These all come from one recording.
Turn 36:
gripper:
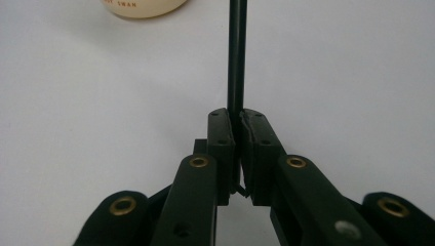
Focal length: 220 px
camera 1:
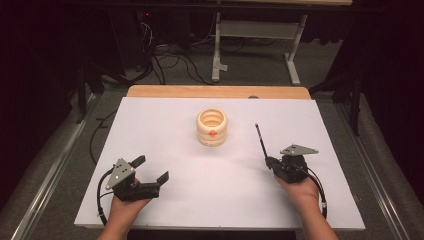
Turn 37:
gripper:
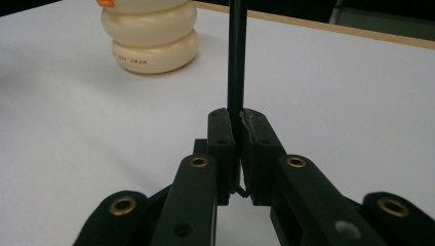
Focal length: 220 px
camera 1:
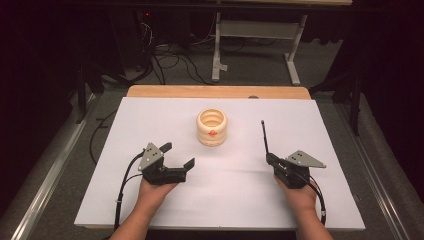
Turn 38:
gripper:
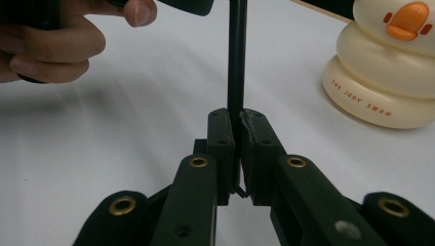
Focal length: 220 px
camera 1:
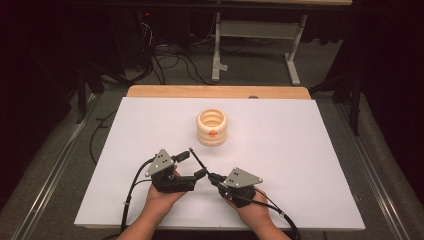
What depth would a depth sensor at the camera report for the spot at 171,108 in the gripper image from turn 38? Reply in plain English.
The spot at 171,108 in the gripper image from turn 38 is at a depth of 19.1 centimetres.
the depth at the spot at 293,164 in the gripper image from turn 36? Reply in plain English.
Judging by eye, the spot at 293,164 in the gripper image from turn 36 is 6.9 centimetres from the camera.
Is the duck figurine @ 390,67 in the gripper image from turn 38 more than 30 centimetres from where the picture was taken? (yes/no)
no
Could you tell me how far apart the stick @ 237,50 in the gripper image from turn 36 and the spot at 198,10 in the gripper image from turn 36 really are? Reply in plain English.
Taking depth into account, the stick @ 237,50 in the gripper image from turn 36 and the spot at 198,10 in the gripper image from turn 36 are 16.9 centimetres apart.
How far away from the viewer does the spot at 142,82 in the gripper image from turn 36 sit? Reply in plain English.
The estimated depth of the spot at 142,82 in the gripper image from turn 36 from the camera is 17.7 centimetres.
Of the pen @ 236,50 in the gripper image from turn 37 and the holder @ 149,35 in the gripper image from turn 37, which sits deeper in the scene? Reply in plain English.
Depth comparison of the pen @ 236,50 in the gripper image from turn 37 and the holder @ 149,35 in the gripper image from turn 37: the farther is the holder.
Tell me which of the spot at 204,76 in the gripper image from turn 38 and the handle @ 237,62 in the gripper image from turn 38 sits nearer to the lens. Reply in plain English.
When the spot at 204,76 in the gripper image from turn 38 and the handle @ 237,62 in the gripper image from turn 38 are compared by distance to the camera, the closer is the handle @ 237,62 in the gripper image from turn 38.
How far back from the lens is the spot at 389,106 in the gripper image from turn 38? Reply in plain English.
In camera coordinates, the spot at 389,106 in the gripper image from turn 38 has a depth of 17.2 centimetres.
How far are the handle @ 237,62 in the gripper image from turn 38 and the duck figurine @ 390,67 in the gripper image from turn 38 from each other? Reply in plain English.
The straight-line distance between the handle @ 237,62 in the gripper image from turn 38 and the duck figurine @ 390,67 in the gripper image from turn 38 is 14.0 centimetres.
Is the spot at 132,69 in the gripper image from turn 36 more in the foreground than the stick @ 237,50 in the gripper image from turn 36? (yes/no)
no
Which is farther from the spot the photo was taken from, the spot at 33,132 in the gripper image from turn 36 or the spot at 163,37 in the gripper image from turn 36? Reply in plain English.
Depth comparison of the spot at 33,132 in the gripper image from turn 36 and the spot at 163,37 in the gripper image from turn 36: the farther is the spot at 163,37 in the gripper image from turn 36.
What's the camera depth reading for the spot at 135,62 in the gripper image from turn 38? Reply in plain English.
Looking through the camera, the spot at 135,62 in the gripper image from turn 38 is about 23.8 centimetres away.
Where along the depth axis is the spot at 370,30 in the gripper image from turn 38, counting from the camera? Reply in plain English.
The distance between the lens and the spot at 370,30 in the gripper image from turn 38 is 16.3 centimetres.
